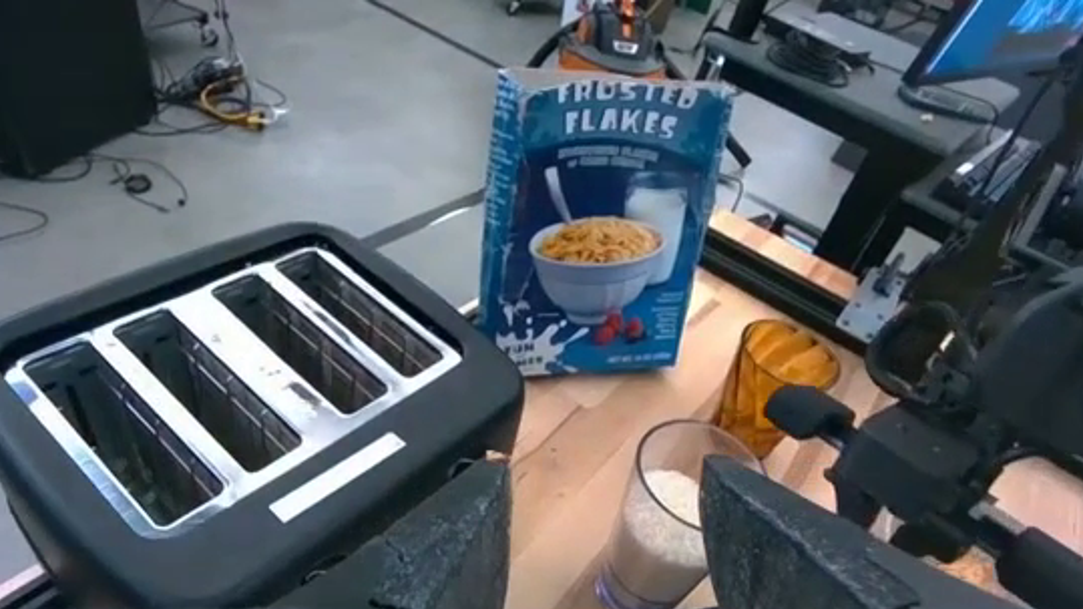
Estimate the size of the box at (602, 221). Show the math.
True size ~ 26.1 cm
Edges: (591, 369), (614, 77)
Size in the image = sqrt((614 - 591)**2 + (369 - 77)**2) = 293 px
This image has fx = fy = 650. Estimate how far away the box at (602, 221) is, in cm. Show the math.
Depth = focal length * true size / size in the image = 650 * 26.1 / 293 = 57.9 cm
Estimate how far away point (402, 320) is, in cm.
41.8
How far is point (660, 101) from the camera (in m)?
0.54
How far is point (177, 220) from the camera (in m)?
2.07
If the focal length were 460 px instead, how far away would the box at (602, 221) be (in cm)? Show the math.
Depth = focal length * true size / size in the image = 460 * 26.1 / 293 = 41.0 cm
